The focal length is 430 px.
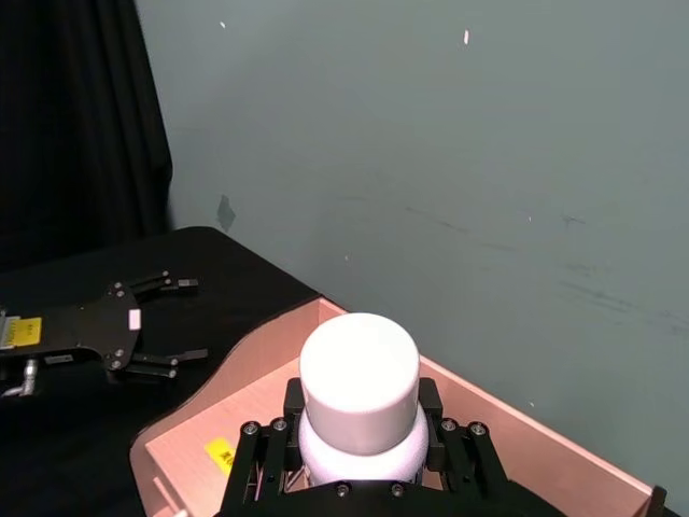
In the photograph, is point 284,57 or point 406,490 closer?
point 406,490

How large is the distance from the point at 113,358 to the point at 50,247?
30.20 inches

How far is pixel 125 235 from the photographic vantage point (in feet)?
3.166

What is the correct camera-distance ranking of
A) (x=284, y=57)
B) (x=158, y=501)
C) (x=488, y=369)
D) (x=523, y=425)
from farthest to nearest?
1. (x=284, y=57)
2. (x=488, y=369)
3. (x=158, y=501)
4. (x=523, y=425)

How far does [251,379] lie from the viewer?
0.364 metres

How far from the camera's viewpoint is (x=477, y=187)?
16.74 inches

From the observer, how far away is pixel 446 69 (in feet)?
1.353

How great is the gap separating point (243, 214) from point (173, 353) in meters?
0.325

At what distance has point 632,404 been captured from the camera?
1.228 ft

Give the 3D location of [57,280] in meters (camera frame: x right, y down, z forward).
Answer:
(-0.457, 0.035, 0.675)

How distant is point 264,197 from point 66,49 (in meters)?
0.508

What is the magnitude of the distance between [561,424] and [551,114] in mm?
306

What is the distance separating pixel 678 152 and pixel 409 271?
0.288 m

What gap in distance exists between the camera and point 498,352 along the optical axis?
0.462 meters

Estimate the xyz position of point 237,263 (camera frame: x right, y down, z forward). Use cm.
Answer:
(-18.4, 0.8, 74.8)

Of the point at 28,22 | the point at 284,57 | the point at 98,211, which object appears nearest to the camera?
the point at 284,57

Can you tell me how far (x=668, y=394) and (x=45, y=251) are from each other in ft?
3.592

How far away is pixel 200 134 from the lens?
81.3cm

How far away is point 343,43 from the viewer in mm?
495

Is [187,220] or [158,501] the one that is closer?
[158,501]

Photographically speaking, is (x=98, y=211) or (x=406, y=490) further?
(x=98, y=211)

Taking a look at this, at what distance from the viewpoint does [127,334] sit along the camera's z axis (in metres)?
0.342

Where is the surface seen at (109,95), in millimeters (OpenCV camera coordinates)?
(-470, -331, 849)
